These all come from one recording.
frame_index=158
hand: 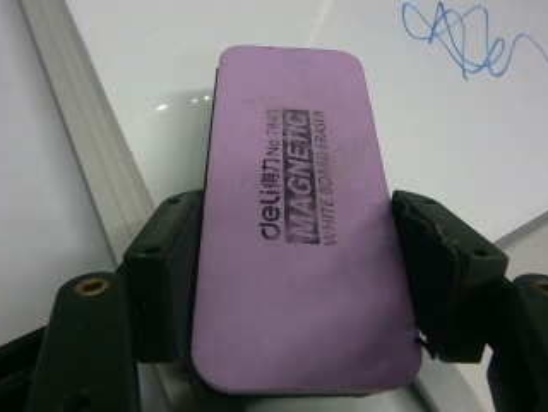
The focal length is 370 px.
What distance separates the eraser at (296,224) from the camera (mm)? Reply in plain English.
Relative to the camera, the eraser at (296,224) sits at a depth of 87 mm.
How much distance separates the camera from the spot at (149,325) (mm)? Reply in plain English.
The camera's distance to the spot at (149,325) comes out to 70 mm.
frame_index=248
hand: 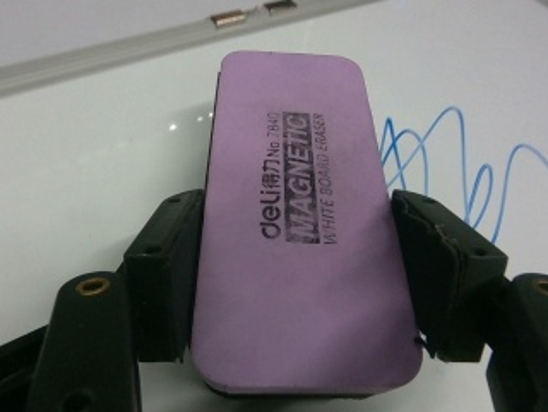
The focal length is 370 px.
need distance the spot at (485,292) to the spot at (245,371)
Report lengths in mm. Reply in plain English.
The direct distance between the spot at (485,292) and the spot at (245,371) works out to 48 mm.
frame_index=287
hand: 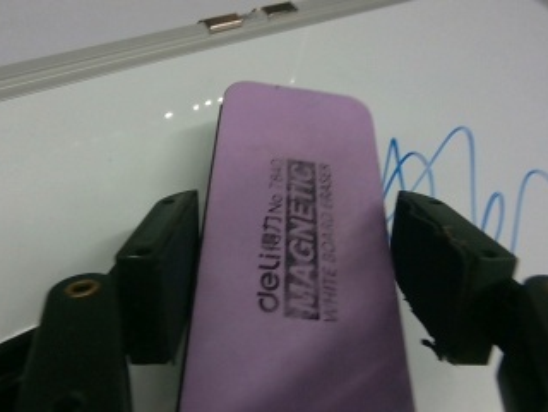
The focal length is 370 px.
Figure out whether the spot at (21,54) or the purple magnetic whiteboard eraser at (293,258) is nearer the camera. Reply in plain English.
From the camera's viewpoint, the closer of the purple magnetic whiteboard eraser at (293,258) and the spot at (21,54) is the purple magnetic whiteboard eraser at (293,258).
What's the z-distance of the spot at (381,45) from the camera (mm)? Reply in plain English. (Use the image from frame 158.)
The spot at (381,45) lies at roughly 211 mm from the camera.
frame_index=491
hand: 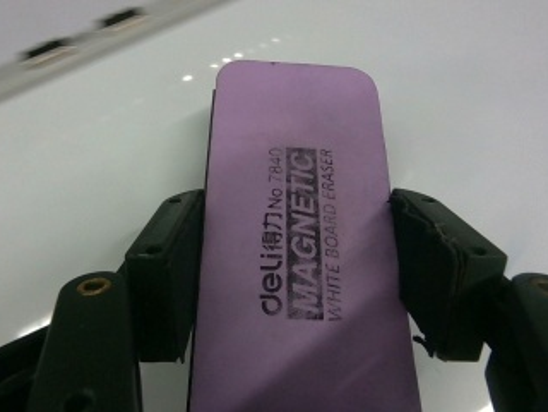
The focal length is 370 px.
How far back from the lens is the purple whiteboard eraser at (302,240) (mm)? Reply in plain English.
The camera is separated from the purple whiteboard eraser at (302,240) by 85 mm.
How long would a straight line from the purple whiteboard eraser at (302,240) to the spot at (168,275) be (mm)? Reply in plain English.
The distance from the purple whiteboard eraser at (302,240) to the spot at (168,275) is 32 mm.
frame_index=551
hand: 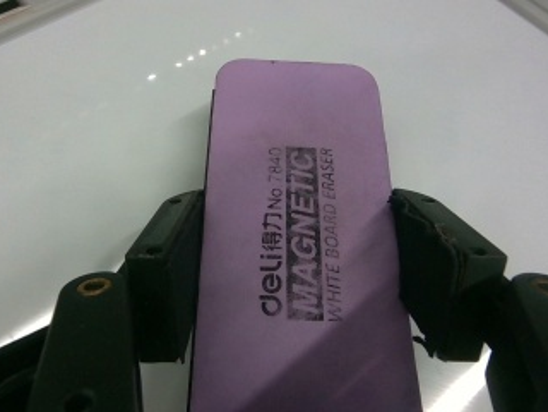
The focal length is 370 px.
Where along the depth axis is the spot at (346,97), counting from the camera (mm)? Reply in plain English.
The distance between the lens and the spot at (346,97) is 101 mm.
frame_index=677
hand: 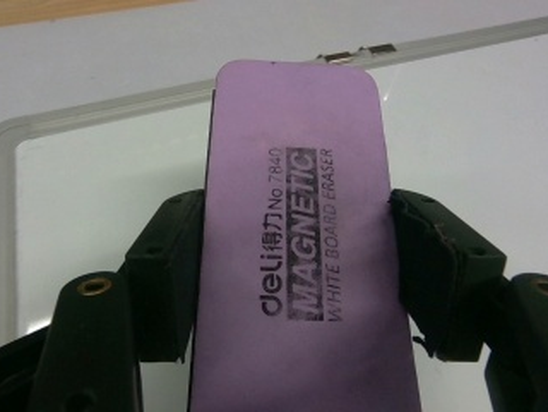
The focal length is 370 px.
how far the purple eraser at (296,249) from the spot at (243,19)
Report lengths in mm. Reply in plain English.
The Euclidean distance from the purple eraser at (296,249) to the spot at (243,19) measures 254 mm.
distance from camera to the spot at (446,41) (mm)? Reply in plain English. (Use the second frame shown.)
The spot at (446,41) lies at roughly 223 mm from the camera.
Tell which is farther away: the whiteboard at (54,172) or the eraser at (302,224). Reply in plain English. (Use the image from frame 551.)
Ranking the whiteboard at (54,172) and the eraser at (302,224) by depth, the farther comes out as the whiteboard.
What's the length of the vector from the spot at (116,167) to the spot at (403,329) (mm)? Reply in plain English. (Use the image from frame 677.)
The direct distance between the spot at (116,167) and the spot at (403,329) works out to 165 mm.
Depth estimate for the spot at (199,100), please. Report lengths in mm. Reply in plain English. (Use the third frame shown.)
From where the picture was taken, the spot at (199,100) is about 156 mm away.
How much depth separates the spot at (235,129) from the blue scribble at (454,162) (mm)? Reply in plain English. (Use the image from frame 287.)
Measured from the camera, the blue scribble at (454,162) sits behind the spot at (235,129) by 64 mm.
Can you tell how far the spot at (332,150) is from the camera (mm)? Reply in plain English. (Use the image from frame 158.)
Seen from the camera, the spot at (332,150) lies at a depth of 99 mm.
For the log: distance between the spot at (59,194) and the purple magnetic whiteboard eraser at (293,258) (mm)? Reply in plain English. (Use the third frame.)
The distance separating the spot at (59,194) and the purple magnetic whiteboard eraser at (293,258) is roughly 87 mm.
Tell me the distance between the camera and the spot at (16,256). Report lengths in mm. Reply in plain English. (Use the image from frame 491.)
From where the picture was taken, the spot at (16,256) is about 120 mm away.
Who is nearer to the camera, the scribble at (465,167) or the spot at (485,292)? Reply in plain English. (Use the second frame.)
Checking the scribble at (465,167) against the spot at (485,292), the one with less depth is the spot at (485,292).
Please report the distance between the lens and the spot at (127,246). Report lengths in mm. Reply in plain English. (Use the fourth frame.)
Judging by eye, the spot at (127,246) is 123 mm from the camera.
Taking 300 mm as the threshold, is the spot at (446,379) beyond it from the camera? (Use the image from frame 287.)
Nope
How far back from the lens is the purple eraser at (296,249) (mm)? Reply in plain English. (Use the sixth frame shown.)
In camera coordinates, the purple eraser at (296,249) has a depth of 85 mm.
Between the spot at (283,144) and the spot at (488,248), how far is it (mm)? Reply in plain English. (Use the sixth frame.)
The real-world distance between the spot at (488,248) and the spot at (283,144) is approximately 51 mm.
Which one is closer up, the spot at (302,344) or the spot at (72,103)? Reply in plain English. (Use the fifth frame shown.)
Of the two, the spot at (302,344) and the spot at (72,103), the one nearest the camera is the spot at (302,344).
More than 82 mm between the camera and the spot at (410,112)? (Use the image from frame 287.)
Yep
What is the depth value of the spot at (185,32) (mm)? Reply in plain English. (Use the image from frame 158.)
Judging by eye, the spot at (185,32) is 172 mm from the camera.
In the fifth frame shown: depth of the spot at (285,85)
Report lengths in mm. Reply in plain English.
Relative to the camera, the spot at (285,85) sits at a depth of 101 mm.
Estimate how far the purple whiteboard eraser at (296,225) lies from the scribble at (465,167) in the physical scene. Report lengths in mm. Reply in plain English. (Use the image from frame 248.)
The purple whiteboard eraser at (296,225) lies at a distance from the scribble at (465,167) of about 116 mm.
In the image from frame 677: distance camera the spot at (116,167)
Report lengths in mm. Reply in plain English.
The camera is separated from the spot at (116,167) by 194 mm.
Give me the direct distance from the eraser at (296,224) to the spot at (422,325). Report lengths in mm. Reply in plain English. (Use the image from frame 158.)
distance from the eraser at (296,224) to the spot at (422,325) is roughly 34 mm
